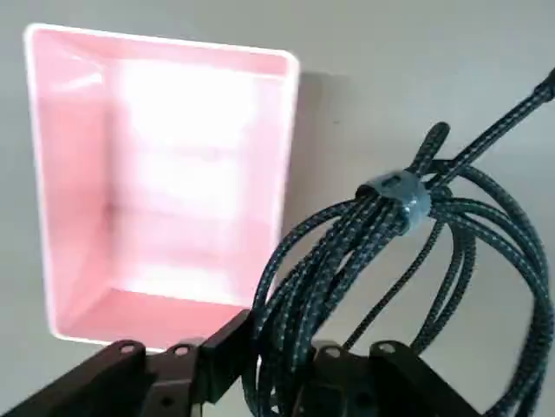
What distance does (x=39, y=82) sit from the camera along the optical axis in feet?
0.99

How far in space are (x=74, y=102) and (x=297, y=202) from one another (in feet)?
0.86

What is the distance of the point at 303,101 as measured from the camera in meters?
0.37

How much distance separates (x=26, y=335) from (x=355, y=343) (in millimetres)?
456

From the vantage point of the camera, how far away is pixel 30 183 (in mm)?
410

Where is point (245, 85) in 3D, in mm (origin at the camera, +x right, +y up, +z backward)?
(-36, 140, -368)

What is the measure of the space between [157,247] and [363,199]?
366mm

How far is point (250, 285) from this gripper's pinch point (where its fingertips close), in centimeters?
28.4

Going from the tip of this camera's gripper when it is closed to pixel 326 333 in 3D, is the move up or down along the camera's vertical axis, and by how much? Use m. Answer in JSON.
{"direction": "down", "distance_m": 0.110}

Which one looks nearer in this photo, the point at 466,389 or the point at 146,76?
the point at 146,76

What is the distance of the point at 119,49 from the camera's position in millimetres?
325

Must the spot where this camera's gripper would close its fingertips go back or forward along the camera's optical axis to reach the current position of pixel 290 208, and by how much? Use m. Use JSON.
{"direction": "forward", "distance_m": 0.248}

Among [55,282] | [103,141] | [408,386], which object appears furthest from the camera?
[103,141]

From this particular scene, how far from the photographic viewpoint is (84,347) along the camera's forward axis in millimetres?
464

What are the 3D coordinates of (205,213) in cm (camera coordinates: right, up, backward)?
(-9.1, 0.0, -41.4)

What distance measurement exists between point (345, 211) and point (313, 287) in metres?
0.03

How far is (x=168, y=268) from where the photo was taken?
438 mm

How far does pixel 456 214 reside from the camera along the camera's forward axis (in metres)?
0.13

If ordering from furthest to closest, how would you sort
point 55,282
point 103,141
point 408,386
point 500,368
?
point 500,368
point 103,141
point 55,282
point 408,386

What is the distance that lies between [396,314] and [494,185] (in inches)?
13.58

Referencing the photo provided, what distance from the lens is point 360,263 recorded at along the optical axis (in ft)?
0.37

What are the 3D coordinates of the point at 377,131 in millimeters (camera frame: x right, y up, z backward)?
(110, 91, -374)

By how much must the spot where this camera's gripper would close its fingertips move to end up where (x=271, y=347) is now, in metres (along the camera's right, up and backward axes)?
(0.006, 0.004, 0.039)

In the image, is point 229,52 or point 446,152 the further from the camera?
point 446,152

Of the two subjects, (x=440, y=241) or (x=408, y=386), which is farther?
(x=440, y=241)

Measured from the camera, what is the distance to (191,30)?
0.35 meters

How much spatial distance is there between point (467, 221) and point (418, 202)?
32 mm
